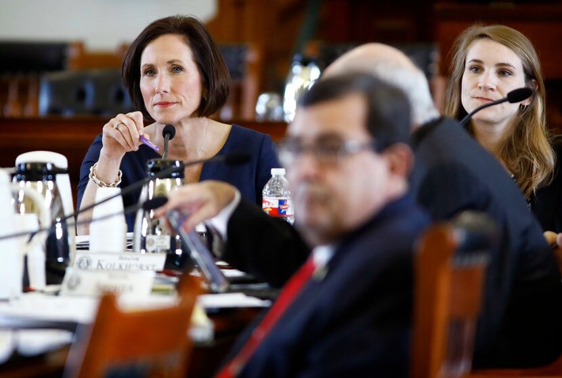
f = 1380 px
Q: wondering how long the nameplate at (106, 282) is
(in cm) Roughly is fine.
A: 16 cm
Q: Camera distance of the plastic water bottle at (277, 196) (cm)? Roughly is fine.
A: 355 cm
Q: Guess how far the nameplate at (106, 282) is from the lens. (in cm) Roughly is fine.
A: 244 cm
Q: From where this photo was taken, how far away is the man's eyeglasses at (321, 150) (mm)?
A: 2024 mm
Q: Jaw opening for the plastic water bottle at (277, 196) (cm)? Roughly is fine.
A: 7 cm
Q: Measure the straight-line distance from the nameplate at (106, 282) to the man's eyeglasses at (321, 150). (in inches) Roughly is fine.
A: 24 in
